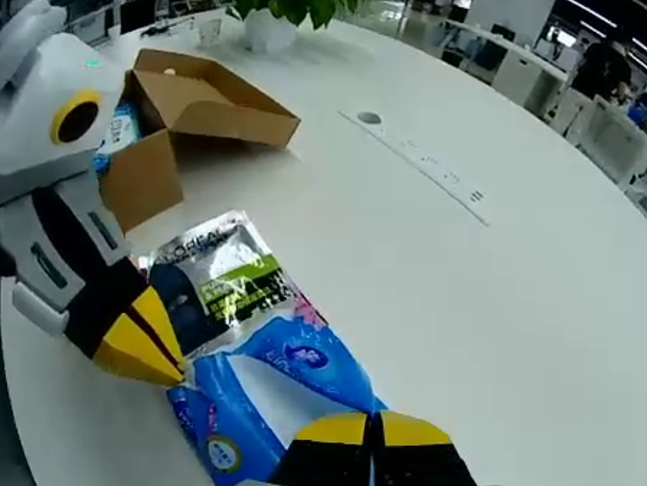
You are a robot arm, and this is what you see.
[INFO] more distant of the open brown cardboard shoe box seen at (176, 129) / the recessed grey socket strip seen at (421, 165): recessed grey socket strip
[INFO] nearer item, the spot at pixel (257, 199) vs the pack seen at (264, 395): pack seen at (264, 395)
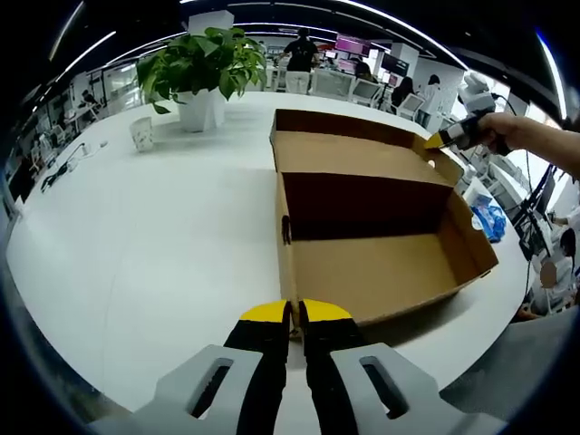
[INFO] more distant of the potted plant seen at (201, 68) / the brown cardboard shoe box seen at (371, 263): potted plant
[INFO] nearer item, the white cup seen at (143, 132) vs the white table seen at (154, 245): white table
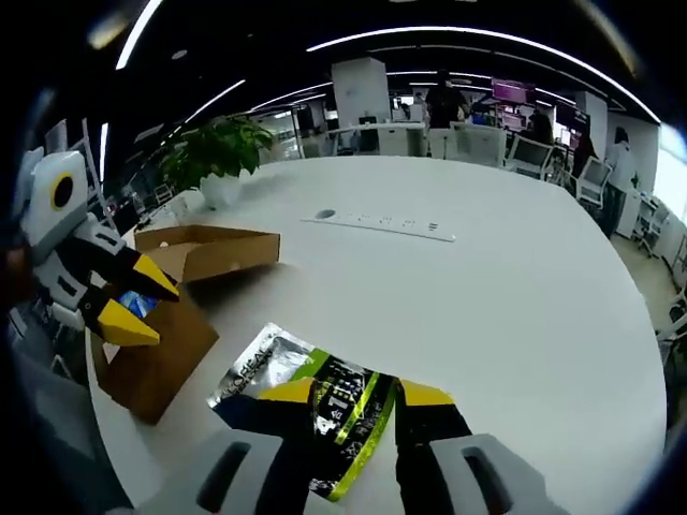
[INFO] more distant of the open cardboard shoe box seen at (199, 254) / the flush power strip seen at (378, 222): flush power strip
[INFO] nearer item, the potted plant seen at (220, 150) vs the spot at pixel (213, 367): spot at pixel (213, 367)
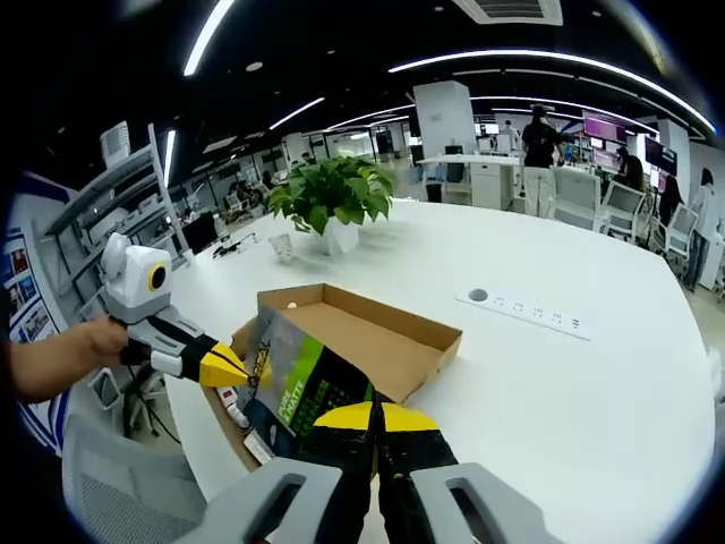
[INFO] more distant of the box seen at (375, 329) / the pouch seen at (301, 398): box
[INFO] nearer item, the spot at pixel (185, 203) vs the spot at pixel (427, 271): spot at pixel (427, 271)
